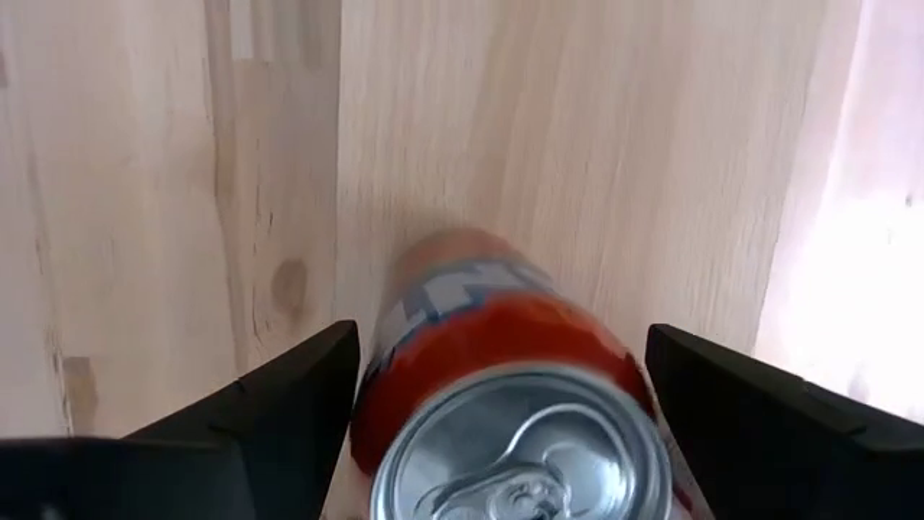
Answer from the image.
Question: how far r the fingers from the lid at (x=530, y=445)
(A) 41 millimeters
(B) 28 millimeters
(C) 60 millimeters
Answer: B

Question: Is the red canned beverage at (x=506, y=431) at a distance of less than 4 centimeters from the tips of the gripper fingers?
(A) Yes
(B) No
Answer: A

